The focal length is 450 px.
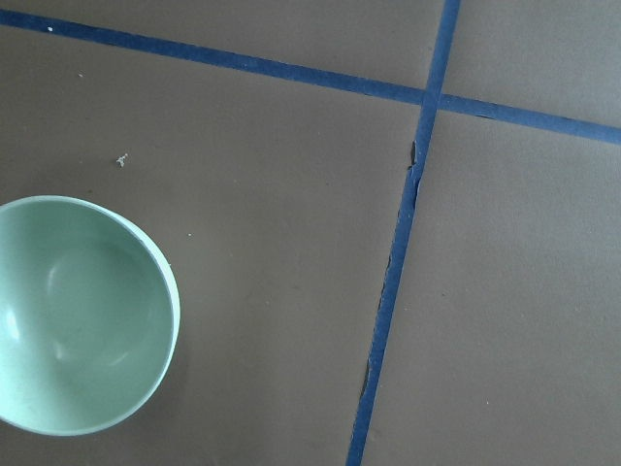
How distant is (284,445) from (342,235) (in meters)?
0.150

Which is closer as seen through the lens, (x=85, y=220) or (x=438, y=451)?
(x=85, y=220)

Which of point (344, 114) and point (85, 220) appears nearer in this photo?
point (85, 220)

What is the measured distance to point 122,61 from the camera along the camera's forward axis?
0.289 metres

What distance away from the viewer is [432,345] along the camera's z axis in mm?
302

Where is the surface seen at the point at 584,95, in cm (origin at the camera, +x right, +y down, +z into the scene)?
(17.5, -8.7, 28.7)

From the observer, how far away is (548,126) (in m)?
0.289

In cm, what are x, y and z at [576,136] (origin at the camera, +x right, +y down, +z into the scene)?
(17.1, -6.2, 29.0)

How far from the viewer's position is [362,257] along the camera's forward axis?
29.8cm

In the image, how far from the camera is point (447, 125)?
290 millimetres

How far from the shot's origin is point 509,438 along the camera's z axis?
30.7 centimetres

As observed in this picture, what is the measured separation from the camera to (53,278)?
0.940 ft

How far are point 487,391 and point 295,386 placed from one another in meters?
0.131

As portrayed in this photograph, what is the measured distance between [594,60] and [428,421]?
261 millimetres

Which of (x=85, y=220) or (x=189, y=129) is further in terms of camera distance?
(x=189, y=129)

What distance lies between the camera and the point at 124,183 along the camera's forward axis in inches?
11.64

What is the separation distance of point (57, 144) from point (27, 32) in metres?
0.073

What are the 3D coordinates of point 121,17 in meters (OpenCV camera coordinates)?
(-0.121, -0.137, 0.286)

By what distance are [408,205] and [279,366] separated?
0.138 meters

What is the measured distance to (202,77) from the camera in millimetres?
289

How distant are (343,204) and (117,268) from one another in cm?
15.2
